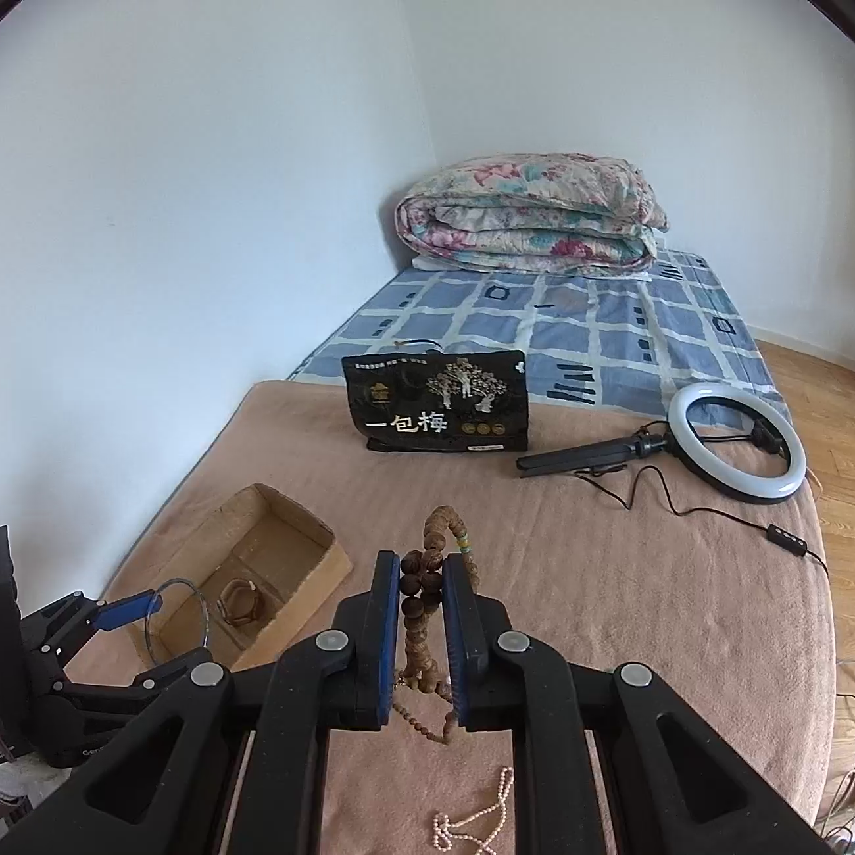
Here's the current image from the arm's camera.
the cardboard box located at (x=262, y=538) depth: 50 cm
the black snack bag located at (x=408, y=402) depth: 53 cm
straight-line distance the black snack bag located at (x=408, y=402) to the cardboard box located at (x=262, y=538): 26 cm
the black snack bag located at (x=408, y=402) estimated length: 24 cm
